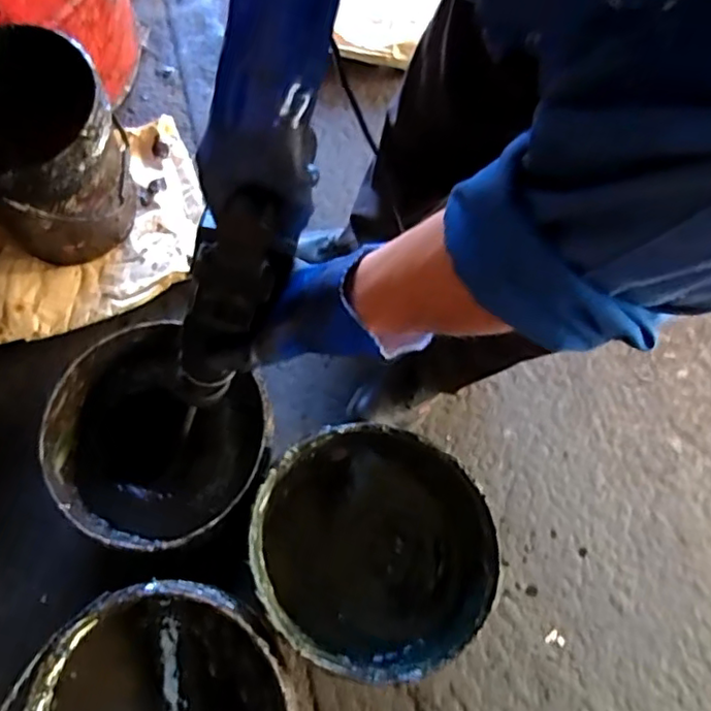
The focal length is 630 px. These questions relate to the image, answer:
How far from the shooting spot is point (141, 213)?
1.32 m

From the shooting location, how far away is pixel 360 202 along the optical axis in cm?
112.5

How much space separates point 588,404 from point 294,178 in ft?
3.45

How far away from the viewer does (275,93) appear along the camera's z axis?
1.328 feet

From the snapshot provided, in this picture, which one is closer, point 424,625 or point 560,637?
point 424,625

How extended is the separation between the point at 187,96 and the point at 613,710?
4.857 feet

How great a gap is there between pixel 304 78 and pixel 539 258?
21.1 cm

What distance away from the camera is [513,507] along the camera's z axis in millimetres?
1257

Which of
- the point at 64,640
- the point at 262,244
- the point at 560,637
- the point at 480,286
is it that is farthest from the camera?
the point at 560,637

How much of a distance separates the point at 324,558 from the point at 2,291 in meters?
0.86

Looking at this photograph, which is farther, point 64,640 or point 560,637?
point 560,637

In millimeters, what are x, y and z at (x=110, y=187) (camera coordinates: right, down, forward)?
(-474, -326, 1135)

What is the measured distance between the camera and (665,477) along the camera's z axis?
1315mm

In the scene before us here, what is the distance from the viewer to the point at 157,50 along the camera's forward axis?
1.48 meters

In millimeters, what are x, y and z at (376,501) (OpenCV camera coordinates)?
(19, 208, 966)

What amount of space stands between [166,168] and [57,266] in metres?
0.33

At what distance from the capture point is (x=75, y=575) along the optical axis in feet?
3.67

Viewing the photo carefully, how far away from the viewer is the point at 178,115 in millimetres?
1406

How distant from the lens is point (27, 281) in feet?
4.06

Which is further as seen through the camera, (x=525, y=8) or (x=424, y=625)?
(x=424, y=625)

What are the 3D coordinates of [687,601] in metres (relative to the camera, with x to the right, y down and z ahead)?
(0.566, 0.425, 1.267)

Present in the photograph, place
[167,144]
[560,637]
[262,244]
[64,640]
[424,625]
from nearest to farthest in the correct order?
[262,244] < [64,640] < [424,625] < [560,637] < [167,144]

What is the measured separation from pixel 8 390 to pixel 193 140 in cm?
69.7
